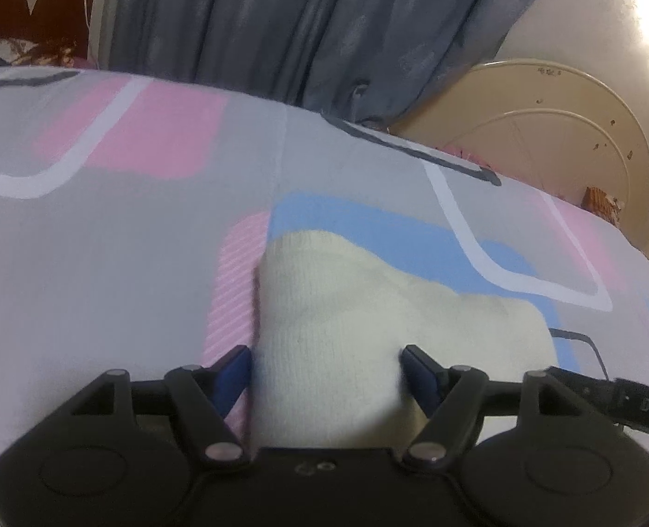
> Estimate depth: point (187, 525). Round it. Use a full sentence.
The estimated depth of point (187, 525) from the camera is 0.04 m.
> Please report the distance between the lens and the patterned bed sheet @ (103, 258). Round it. Use a full sentence.
The distance between the camera and the patterned bed sheet @ (103, 258) comes out to 0.15 m.
> Point (327, 369) vs point (201, 0), which is nearer the lens? Use a full sentence.
From the camera's viewpoint, the closer of point (327, 369) and point (201, 0) is point (327, 369).
> Can you see whether point (146, 55) or point (240, 338) is farther from the camera? Use a full sentence.
Of point (146, 55) and point (240, 338), the one sitting further away is point (146, 55).
> i need the depth for point (358, 59)
Round it. Tell me briefly.
The depth of point (358, 59) is 0.97 m.
> How far is point (556, 125) from me, looking through this camera? Round it. Use a full sentence.
Seen from the camera, point (556, 125) lies at a depth of 1.16 m.
> So how far is the patterned bed sheet @ (103, 258) from point (327, 369)? Round it. Use a full sentence.
The direct distance between the patterned bed sheet @ (103, 258) and point (327, 369) works out to 0.12 m.
